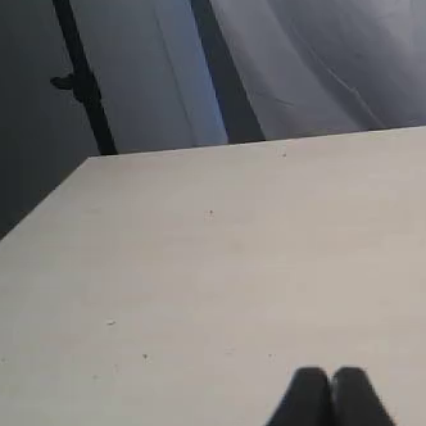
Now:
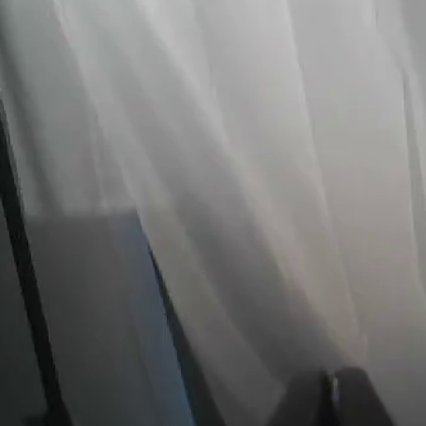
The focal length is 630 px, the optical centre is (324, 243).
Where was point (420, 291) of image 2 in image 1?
out of view
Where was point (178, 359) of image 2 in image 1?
[204, 27]
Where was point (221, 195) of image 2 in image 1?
out of view
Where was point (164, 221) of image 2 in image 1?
out of view
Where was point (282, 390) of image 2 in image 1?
[313, 63]
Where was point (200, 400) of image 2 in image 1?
[229, 75]
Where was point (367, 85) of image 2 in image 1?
out of view
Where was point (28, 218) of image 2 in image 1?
out of view
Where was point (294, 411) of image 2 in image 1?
on the gripper
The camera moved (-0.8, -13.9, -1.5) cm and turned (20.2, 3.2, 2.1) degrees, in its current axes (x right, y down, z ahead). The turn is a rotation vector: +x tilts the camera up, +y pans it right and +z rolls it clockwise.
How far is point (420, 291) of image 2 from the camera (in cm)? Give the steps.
Match in image 1: out of view, so can't triangulate
Depth by eye ≈ 81.3 cm
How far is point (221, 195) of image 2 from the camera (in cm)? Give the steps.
Match in image 1: out of view, so can't triangulate
Depth by eye ≈ 82.0 cm
